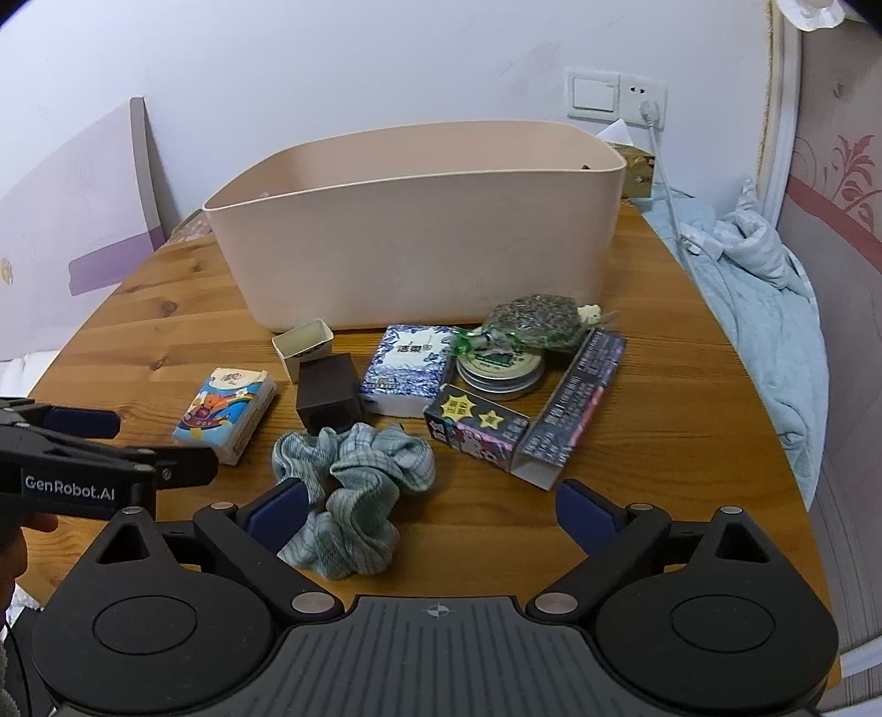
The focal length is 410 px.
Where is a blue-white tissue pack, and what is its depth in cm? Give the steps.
Pixel: (408, 366)
Endpoints: (370, 363), (446, 376)
Size in the image = sqrt((446 - 370)^2 + (376 - 363)^2) = 77 px
True size: about 4.8 cm
Distance from the camera = focal length * true size / size in the image = 410 * 4.8 / 77 = 25.6 cm
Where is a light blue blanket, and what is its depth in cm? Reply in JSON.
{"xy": [760, 308], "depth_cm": 39.9}
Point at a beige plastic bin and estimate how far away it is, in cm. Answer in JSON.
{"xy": [418, 236], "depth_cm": 23.1}
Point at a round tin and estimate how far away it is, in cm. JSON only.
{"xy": [499, 372], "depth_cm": 23.2}
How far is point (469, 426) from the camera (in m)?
0.20
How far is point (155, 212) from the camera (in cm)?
63.3
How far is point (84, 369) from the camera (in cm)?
32.8
